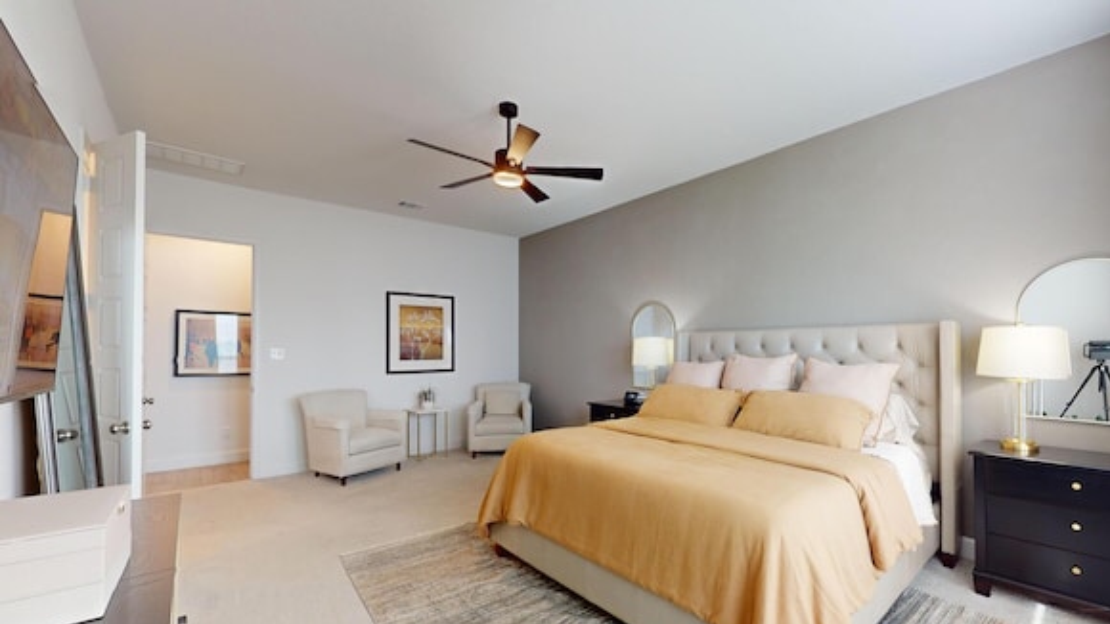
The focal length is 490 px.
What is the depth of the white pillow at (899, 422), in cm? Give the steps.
Edge pixels: (901, 393), (890, 443)
Real span ~ 31.8 cm
Span in pixels = sqrt((901 - 890)**2 + (443 - 393)**2) = 51 px
Distance = focal length * real span / span in pixels = 490 * 31.8 / 51 = 305.5 cm
